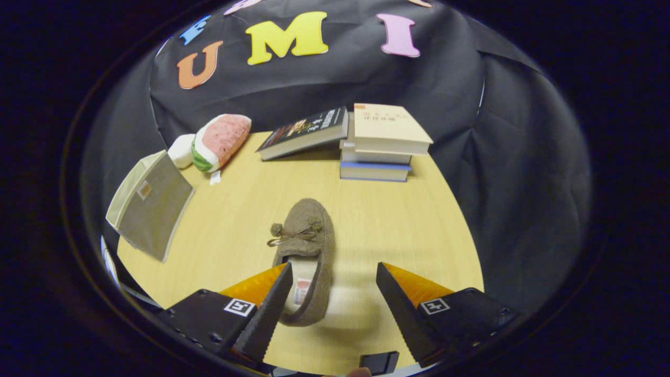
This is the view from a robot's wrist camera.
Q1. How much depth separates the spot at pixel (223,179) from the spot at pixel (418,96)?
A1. 182 millimeters.

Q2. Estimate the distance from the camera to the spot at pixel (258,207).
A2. 334 millimeters.

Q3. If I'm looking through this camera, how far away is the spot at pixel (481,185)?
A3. 577 millimeters.

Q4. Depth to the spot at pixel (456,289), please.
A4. 169 millimeters.

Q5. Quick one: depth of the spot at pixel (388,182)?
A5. 384 millimeters.

